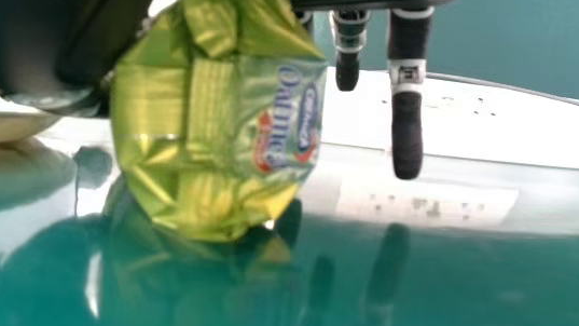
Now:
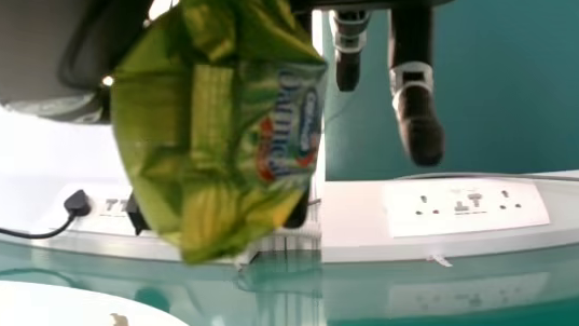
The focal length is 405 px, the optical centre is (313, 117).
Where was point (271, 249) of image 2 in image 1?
hidden
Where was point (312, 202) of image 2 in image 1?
hidden
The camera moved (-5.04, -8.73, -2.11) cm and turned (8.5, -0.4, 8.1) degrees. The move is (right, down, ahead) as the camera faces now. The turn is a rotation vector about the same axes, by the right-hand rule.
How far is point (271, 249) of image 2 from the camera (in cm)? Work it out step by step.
Same point in image 1: hidden, so can't triangulate
Depth ≈ 52.8 cm
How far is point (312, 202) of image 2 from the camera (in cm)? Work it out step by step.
Same point in image 1: hidden, so can't triangulate
Depth ≈ 58.0 cm
